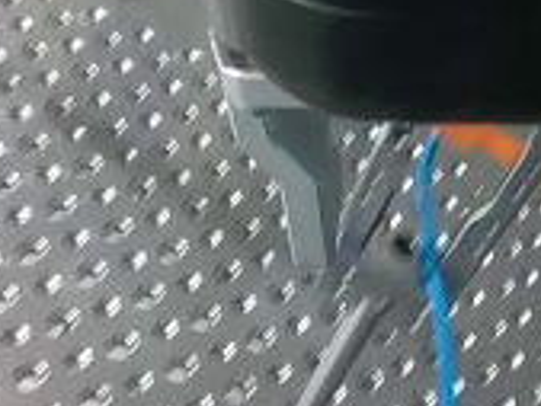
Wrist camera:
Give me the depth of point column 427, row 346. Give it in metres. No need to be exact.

roughly 0.35 metres

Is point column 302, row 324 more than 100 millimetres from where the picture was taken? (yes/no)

yes

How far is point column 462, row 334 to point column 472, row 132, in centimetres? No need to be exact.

roughly 10 centimetres

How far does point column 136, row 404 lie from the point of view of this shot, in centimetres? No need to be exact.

roughly 31 centimetres

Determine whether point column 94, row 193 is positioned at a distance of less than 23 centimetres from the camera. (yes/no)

no

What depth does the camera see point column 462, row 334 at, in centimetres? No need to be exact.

roughly 36 centimetres

